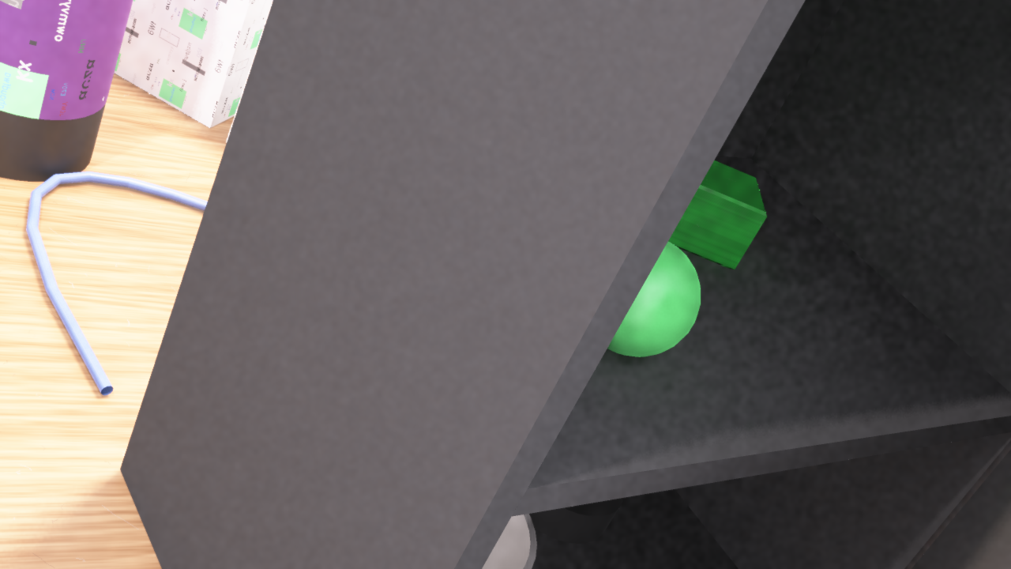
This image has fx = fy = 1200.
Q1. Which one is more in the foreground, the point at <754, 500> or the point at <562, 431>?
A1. the point at <562, 431>

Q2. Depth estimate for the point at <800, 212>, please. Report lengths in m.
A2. roughly 0.566m

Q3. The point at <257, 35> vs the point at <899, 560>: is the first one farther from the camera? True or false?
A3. true

